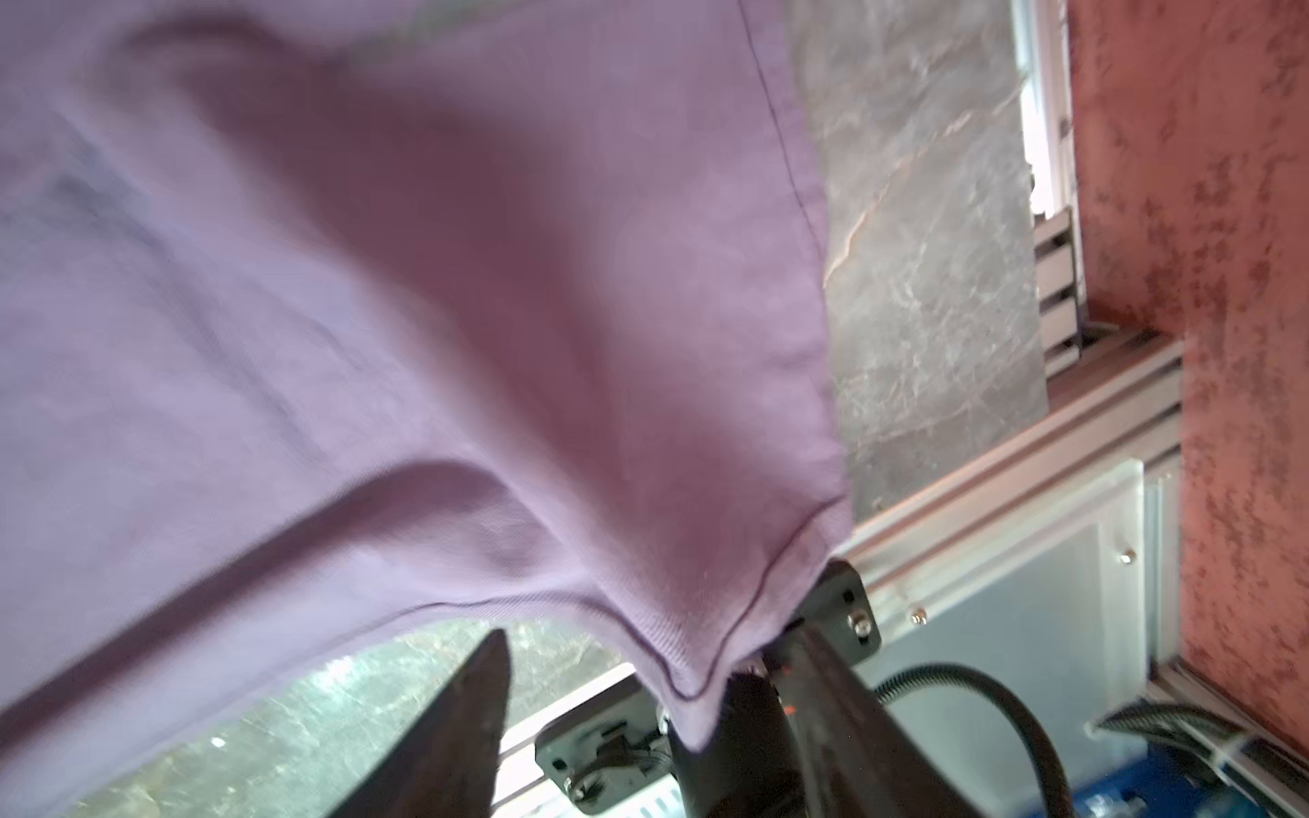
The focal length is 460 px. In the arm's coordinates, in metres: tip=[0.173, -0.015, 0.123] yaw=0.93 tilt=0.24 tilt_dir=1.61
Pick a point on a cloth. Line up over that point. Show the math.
Cloth: pixel (348, 356)
Where the gripper would land: (602, 438)
Error right in the picture ≈ -0.094 m
Error up in the picture ≈ 0.039 m
Picture right, in the arm's axes = (cos(yaw), sin(yaw)) = (cos(0.93), sin(0.93)) = (0.598, 0.802)
Picture up, in the arm's axes = (-sin(yaw), cos(yaw)) = (-0.802, 0.598)
Move = error right × picture right + error up × picture up = -0.094 × (0.598, 0.802) + 0.039 × (-0.802, 0.598) = (-0.087, -0.052) m
Goal = tip + move = (0.173, -0.015) + (-0.087, -0.052) = (0.086, -0.067) m
Distance to move = √((-0.087)² + (-0.052)²) = 0.101 m
Already lined up (within 0.02 m)? 0.101 ≥ 0.02, so no
